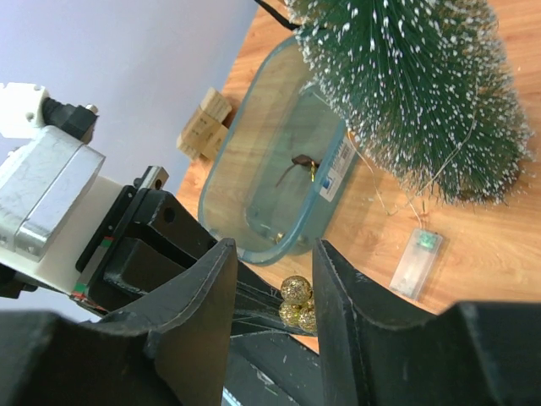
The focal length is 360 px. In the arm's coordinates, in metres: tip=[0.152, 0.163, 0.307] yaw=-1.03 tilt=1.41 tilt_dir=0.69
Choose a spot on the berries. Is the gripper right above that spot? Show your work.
Berries: at (297, 300)
Going straight down, the gripper lands at: (477, 326)
Error right in the picture ≈ -0.023 m
Error up in the picture ≈ -0.011 m (measured in the arm's xy plane; from this camera angle, the point appears above the landing spot)
Picture right, in the arm's axes = (cos(yaw), sin(yaw)) = (cos(-1.03), sin(-1.03)) = (0.515, -0.857)
Picture up, in the arm's axes = (-sin(yaw), cos(yaw)) = (0.857, 0.515)
Move = error right × picture right + error up × picture up = -0.023 × (0.515, -0.857) + (-0.011) × (0.857, 0.515) = (-0.021, 0.014) m
New position = tip + move = (0.152, 0.163) + (-0.021, 0.014) = (0.131, 0.177) m
Distance to move = √((-0.021)² + 0.014²) = 0.025 m
Lined up (within 0.02 m)? 0.025 ≥ 0.02, so no
